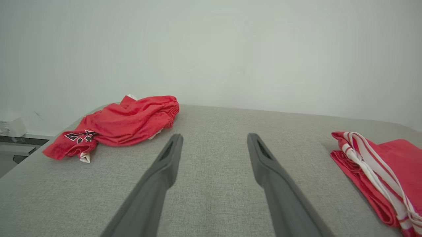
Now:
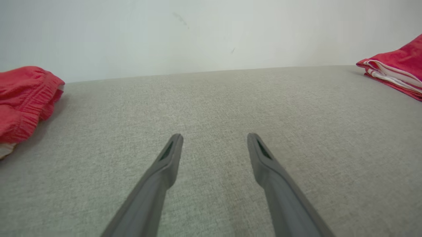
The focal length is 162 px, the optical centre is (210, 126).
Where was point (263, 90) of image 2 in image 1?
[290, 128]
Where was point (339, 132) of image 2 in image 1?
[332, 161]
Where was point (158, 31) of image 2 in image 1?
[226, 77]
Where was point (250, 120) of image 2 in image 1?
[275, 143]
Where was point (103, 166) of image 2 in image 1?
[200, 146]
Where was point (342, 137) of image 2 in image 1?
[332, 164]
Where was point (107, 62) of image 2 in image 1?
[189, 92]
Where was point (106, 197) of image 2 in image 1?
[203, 157]
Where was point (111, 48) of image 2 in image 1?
[194, 84]
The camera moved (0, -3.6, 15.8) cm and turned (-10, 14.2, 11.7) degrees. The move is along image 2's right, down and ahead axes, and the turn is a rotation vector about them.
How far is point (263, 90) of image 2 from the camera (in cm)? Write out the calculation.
Same point in image 1: (290, 128)
Lens distortion: small
Corrected for the turn = (290, 128) rotated by (10, -14.2, -11.7) degrees = (242, 89)
Disparity in x = 242 - 263 = -21 px
Pixels from centre = 242 - 210 = 32 px
Depth = (focal length × move right - pixels from centre × move ahead) / disparity = (162 × 0 - 32 × 15.8) / (-21) = (0 - 505.6) / (-21) = -505.6 / (-21) = 24.1 cm
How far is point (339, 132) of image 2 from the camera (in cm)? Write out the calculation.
Same point in image 1: (332, 161)
Lens distortion: small
Corrected for the turn = (332, 161) rotated by (10, -14.2, -11.7) degrees = (279, 112)
Disparity in x = 279 - 339 = -60 px
Pixels from centre = 279 - 210 = 69 px
Depth = (focal length × move right - pixels from centre × move ahead) / disparity = (162 × 0 - 69 × 15.8) / (-60) = (0 - 1090.2) / (-60) = -1090.2 / (-60) = 18.2 cm
